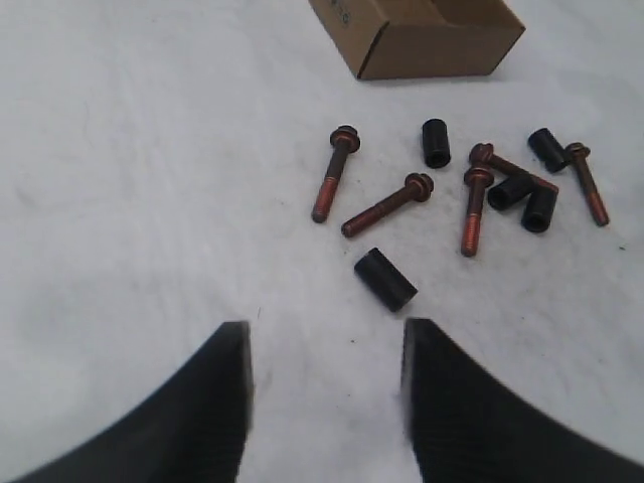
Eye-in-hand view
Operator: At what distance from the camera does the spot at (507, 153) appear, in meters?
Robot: It's 0.390 meters away.
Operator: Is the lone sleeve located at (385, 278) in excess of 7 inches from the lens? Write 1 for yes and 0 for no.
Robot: 1
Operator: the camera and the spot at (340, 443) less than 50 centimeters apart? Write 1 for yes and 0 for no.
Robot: 1
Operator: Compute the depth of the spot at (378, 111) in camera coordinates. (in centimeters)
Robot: 36.3 centimeters.
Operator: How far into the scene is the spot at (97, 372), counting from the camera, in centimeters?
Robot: Around 20.4 centimeters.
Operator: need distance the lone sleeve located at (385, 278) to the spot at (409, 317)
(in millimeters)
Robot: Around 26 millimeters.
